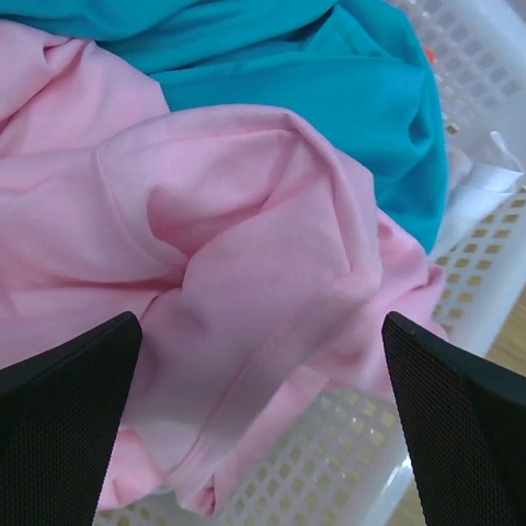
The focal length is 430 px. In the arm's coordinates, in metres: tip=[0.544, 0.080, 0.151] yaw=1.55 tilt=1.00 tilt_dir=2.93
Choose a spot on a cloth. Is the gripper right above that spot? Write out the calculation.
Cloth: at (343, 63)
Spot straight below the gripper: (258, 322)
Offset right in the image ≈ 0.041 m
Offset up in the image ≈ 0.109 m
Image right, in the arm's axes = (cos(yaw), sin(yaw)) = (cos(1.55), sin(1.55)) = (0.021, 1.000)
Image up, in the arm's axes = (-sin(yaw), cos(yaw)) = (-1.000, 0.021)
Move = offset right × image right + offset up × image up = 0.041 × (0.021, 1.000) + 0.109 × (-1.000, 0.021) = (-0.108, 0.043) m
New position = tip + move = (0.544, 0.080) + (-0.108, 0.043) = (0.436, 0.123) m
Distance to move = √((-0.108)² + 0.043²) = 0.116 m
Lined up (within 0.02 m)? 0.116 ≥ 0.02, so no
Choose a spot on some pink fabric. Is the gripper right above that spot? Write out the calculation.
Pink fabric: at (82, 205)
Spot straight below the gripper: (258, 322)
Offset right in the image ≈ -0.059 m
Offset up in the image ≈ 0.040 m
Image right, in the arm's axes = (cos(yaw), sin(yaw)) = (cos(1.55), sin(1.55)) = (0.021, 1.000)
Image up, in the arm's axes = (-sin(yaw), cos(yaw)) = (-1.000, 0.021)
Move = offset right × image right + offset up × image up = -0.059 × (0.021, 1.000) + 0.040 × (-1.000, 0.021) = (-0.041, -0.058) m
New position = tip + move = (0.544, 0.080) + (-0.041, -0.058) = (0.503, 0.022) m
Distance to move = √((-0.041)² + (-0.058)²) = 0.071 m
Lined up (within 0.02 m)? 0.071 ≥ 0.02, so no
